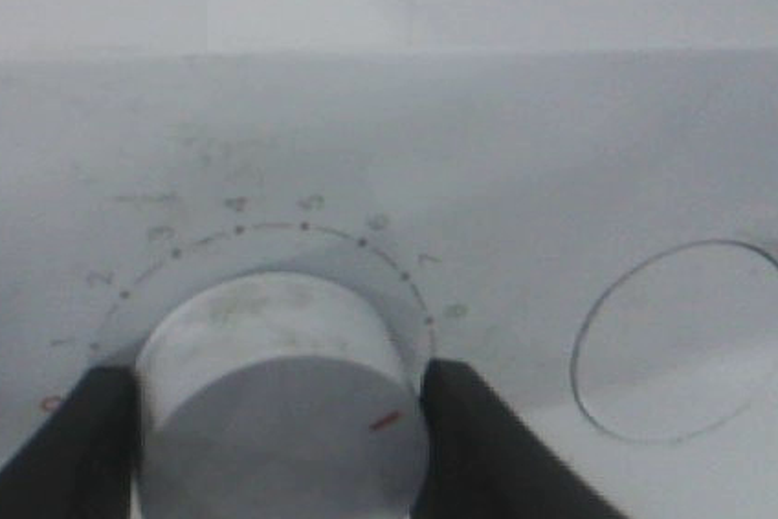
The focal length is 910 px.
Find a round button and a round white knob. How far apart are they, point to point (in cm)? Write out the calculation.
Round button: at (683, 340), depth ~ 13.5 cm
Round white knob: at (276, 415), depth ~ 10.5 cm
Difference in the image plane ~ 6.0 cm
Depth difference = 13.5 - 10.5 = 3.0 cm
Distance = sqrt(difference in the image plane**2 + depth difference**2) = sqrt(6.0**2 + 3.0**2) = 6.7 cm
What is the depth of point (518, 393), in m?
0.134
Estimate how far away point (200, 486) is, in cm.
10.7
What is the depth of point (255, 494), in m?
0.109
